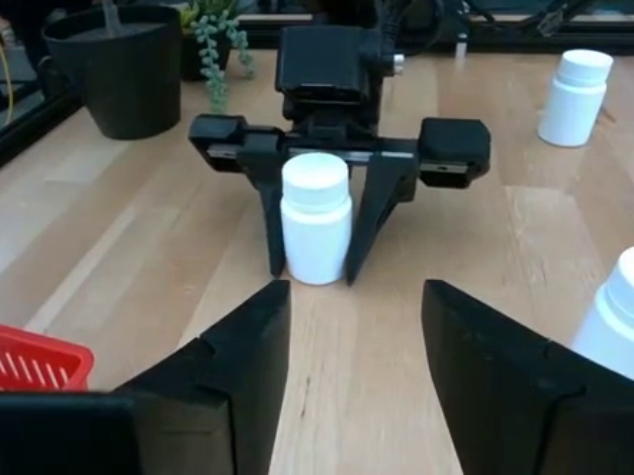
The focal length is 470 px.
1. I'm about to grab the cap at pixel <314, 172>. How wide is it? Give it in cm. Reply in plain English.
Just about 3 cm.
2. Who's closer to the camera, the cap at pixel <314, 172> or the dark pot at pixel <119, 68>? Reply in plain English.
The cap is closer.
